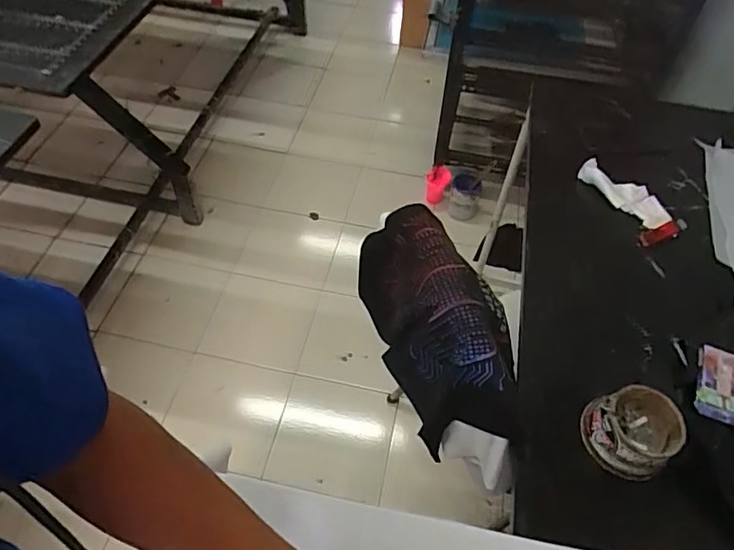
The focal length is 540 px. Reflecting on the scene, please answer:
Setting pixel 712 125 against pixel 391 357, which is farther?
pixel 712 125

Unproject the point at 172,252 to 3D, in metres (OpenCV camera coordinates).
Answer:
(-0.727, -0.086, 2.004)

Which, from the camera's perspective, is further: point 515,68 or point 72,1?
point 515,68

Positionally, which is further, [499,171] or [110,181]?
[110,181]

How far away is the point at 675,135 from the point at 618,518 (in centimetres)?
78.8

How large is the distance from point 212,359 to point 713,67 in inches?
61.26

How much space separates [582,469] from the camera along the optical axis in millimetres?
642

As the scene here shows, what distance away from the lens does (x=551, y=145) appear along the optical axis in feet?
3.683

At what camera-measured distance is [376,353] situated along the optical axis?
65.57 inches

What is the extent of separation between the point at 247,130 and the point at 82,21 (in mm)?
1354

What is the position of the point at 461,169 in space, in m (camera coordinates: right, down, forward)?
(0.365, -0.410, 2.083)

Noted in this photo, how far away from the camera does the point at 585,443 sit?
25.97 inches

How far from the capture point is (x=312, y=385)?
167.7 centimetres

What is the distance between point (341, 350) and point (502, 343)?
3.325ft

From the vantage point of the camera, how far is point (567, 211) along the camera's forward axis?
951mm

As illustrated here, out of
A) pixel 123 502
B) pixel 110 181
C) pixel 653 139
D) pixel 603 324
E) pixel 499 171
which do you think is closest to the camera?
pixel 123 502

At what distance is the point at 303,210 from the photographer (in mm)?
2162

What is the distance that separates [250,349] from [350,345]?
1.051 ft

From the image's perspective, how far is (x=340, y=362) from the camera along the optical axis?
5.510ft

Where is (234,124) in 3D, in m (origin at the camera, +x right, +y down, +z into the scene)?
(-0.616, -0.697, 2.479)

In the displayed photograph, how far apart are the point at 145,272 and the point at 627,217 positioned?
1.623m

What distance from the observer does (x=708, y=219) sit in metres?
0.872

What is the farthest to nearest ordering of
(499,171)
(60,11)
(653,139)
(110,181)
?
(110,181), (499,171), (60,11), (653,139)
